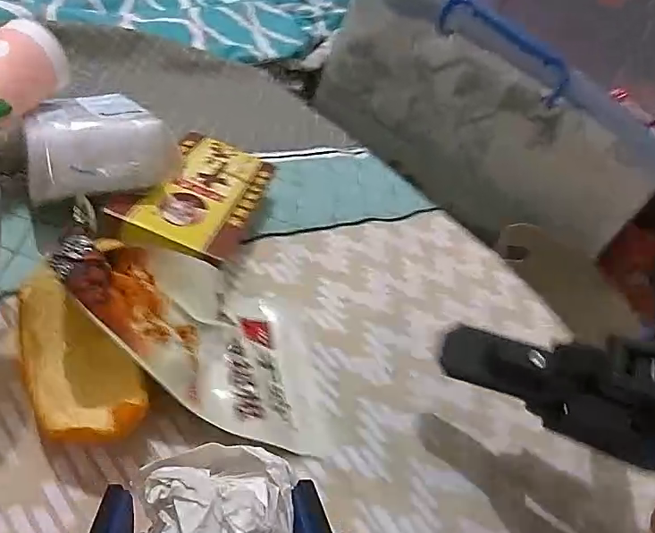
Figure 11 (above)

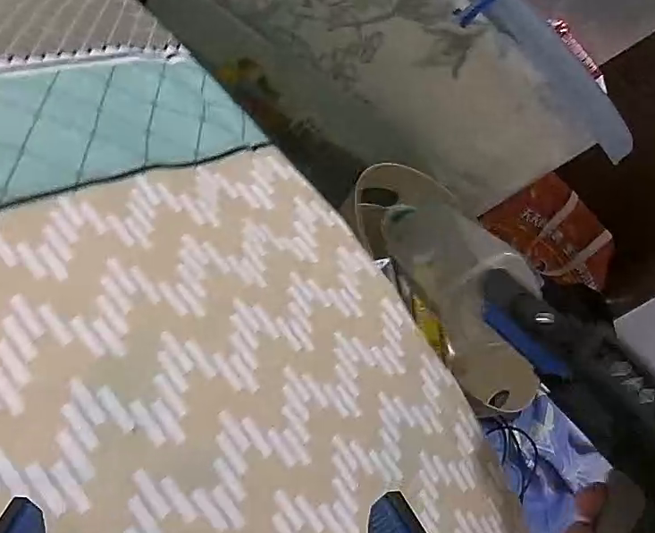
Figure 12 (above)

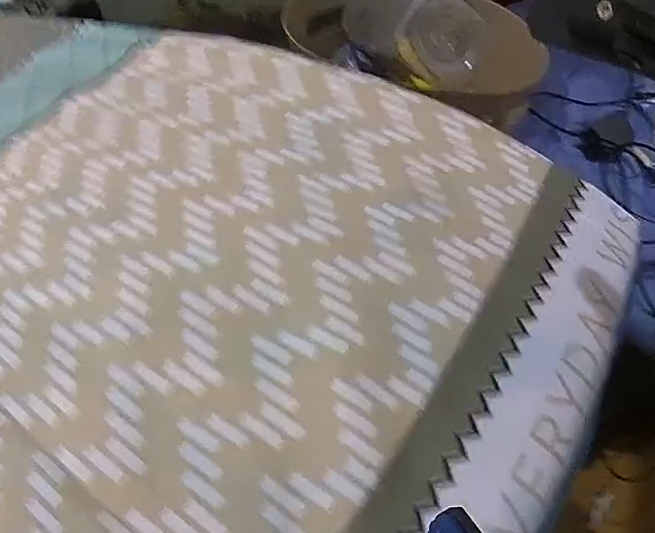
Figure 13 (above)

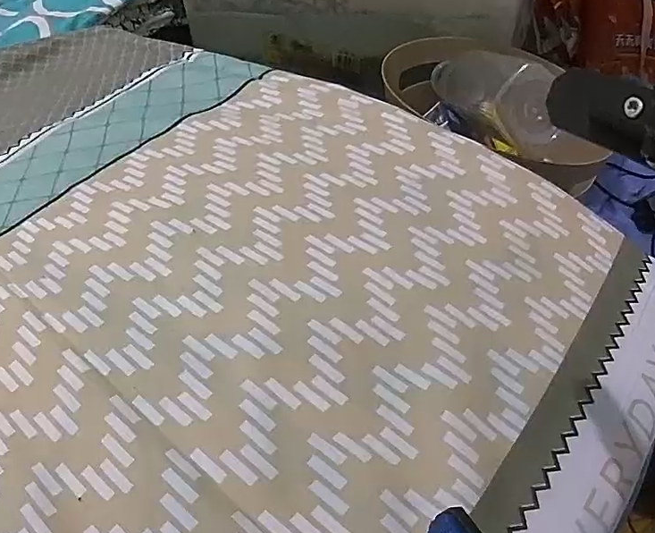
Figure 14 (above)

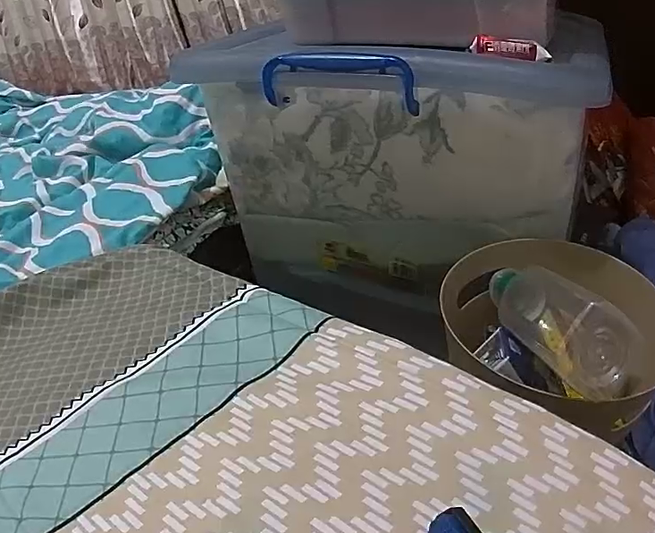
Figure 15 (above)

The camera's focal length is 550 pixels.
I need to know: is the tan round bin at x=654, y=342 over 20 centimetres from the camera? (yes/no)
Yes.
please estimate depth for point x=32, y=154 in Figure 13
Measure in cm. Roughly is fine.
28
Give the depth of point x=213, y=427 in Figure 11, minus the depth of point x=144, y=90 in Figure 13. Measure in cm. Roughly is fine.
-13
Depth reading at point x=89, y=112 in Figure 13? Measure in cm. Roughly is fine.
30
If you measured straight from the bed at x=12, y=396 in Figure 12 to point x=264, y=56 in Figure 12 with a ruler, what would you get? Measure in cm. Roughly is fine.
42
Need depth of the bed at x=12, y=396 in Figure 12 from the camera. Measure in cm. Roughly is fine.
14
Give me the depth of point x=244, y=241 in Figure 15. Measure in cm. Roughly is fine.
76
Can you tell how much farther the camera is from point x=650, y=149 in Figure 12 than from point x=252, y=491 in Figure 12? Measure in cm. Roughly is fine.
91
